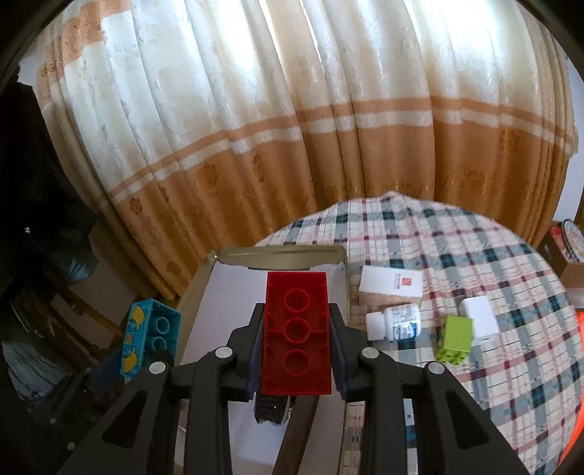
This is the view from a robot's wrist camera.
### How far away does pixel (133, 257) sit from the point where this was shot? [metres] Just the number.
0.919

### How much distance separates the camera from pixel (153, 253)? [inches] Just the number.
34.7

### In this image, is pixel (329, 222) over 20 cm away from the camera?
Yep

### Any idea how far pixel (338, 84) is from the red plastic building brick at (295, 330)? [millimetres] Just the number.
503

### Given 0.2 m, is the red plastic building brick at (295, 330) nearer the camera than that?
Yep

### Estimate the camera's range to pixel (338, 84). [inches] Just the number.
15.2

